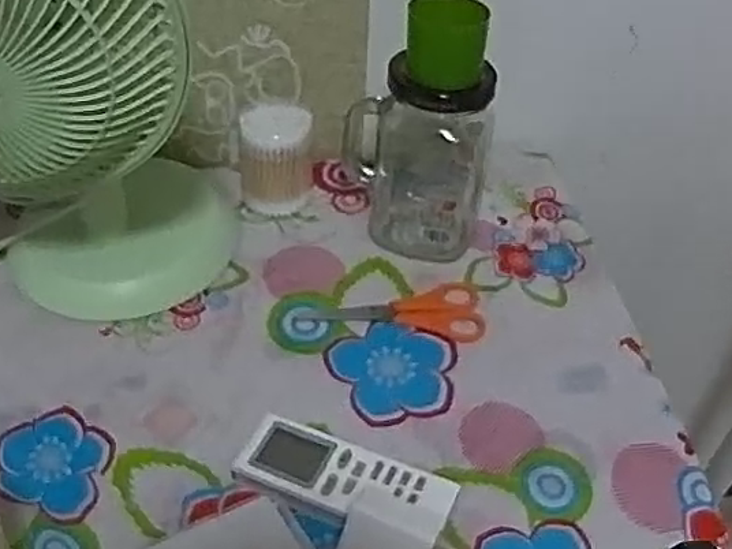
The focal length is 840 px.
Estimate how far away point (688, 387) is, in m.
1.001
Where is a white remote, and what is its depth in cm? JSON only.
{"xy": [331, 465], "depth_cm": 45.9}
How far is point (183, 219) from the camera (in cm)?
60.7
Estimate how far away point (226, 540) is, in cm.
40.9
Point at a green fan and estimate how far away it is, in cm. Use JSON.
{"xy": [17, 70], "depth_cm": 38.3}
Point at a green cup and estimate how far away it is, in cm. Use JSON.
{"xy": [448, 41], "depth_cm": 48.9}
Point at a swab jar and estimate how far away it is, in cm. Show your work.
Pixel: (276, 155)
Opposite edges: (271, 215), (275, 101)
Size in the image = √((275 − 271)² + (215 − 101)²) = 114 px
Actual size ≈ 8.6 cm
Depth = focal length × actual size / size in the image = 840 × 8.6 / 114 = 63.4 cm
